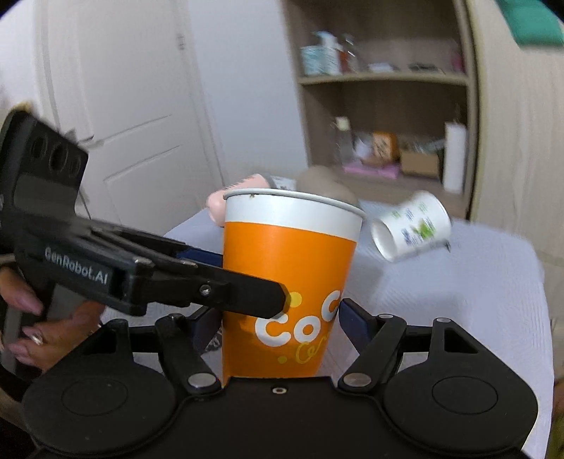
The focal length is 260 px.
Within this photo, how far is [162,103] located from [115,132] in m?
0.28

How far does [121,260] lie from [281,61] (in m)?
1.11

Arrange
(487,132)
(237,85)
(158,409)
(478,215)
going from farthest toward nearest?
1. (237,85)
2. (478,215)
3. (487,132)
4. (158,409)

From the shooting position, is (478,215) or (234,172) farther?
(234,172)

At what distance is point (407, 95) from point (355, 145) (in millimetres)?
242

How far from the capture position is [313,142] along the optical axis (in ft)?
2.32

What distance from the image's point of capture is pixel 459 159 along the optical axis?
0.48 metres

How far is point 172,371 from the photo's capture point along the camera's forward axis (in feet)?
0.20

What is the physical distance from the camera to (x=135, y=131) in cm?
101.4

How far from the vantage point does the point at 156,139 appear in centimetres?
111.0

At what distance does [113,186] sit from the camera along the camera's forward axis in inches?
39.77

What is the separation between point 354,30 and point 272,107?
1.766 ft

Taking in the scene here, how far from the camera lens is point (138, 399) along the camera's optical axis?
0.05m

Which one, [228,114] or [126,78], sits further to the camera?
[228,114]

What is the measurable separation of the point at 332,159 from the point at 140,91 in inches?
37.18

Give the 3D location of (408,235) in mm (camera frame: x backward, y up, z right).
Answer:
(-255, 10, 139)

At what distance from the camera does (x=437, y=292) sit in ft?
0.76

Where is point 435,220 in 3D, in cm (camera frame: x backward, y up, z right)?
(-25.3, 2.7, 17.6)

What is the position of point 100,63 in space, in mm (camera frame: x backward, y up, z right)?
(-744, 802, -778)

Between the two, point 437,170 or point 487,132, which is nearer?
point 487,132

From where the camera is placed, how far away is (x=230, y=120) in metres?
1.26

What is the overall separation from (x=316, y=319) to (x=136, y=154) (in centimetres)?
124.7

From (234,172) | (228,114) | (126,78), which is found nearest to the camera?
(126,78)
